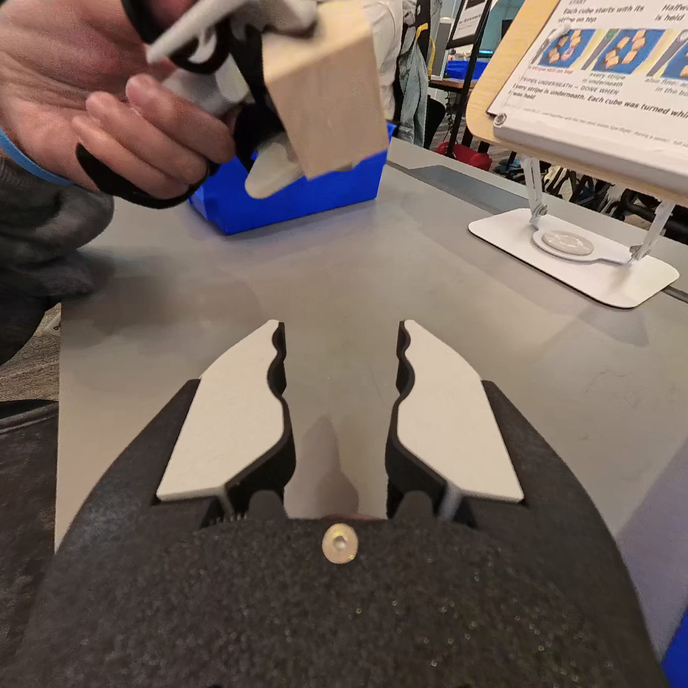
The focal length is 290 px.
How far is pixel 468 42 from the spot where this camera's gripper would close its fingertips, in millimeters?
1263

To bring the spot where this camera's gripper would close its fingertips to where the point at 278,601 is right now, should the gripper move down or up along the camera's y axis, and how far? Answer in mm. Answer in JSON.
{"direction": "down", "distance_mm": 48}

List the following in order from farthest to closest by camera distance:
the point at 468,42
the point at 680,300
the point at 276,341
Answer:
the point at 468,42
the point at 680,300
the point at 276,341

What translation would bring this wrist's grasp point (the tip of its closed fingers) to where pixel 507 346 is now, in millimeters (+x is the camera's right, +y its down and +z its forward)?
(151, 12, 122)

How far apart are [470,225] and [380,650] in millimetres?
483

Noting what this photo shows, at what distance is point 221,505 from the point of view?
0.202 ft

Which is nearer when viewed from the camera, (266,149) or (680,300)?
(266,149)

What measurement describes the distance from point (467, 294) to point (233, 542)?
32.2 centimetres

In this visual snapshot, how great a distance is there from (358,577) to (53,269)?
1.138ft

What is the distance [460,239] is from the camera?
0.408m

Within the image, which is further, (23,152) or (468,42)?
(468,42)

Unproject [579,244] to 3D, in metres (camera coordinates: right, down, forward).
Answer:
(0.315, -0.133, 0.386)

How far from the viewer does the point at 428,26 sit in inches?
42.65

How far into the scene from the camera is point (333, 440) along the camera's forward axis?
19.5 cm

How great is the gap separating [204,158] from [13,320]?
251 millimetres

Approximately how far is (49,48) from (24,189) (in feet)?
0.310

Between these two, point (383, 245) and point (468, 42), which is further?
point (468, 42)

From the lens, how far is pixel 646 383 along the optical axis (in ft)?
0.797

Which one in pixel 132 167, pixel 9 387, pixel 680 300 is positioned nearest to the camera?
pixel 132 167

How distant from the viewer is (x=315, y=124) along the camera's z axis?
11.2cm

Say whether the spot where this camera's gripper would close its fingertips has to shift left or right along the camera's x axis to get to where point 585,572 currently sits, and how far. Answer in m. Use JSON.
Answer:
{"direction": "right", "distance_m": 0.042}

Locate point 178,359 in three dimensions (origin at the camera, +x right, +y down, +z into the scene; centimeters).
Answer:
(-13.5, 1.3, 23.6)

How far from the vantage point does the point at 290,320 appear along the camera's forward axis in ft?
0.903

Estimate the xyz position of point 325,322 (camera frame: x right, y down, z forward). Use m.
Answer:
(-0.018, -0.021, 0.275)

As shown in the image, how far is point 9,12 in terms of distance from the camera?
13.5 centimetres

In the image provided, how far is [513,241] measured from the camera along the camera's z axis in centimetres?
40.2

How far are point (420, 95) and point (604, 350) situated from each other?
137.0 cm
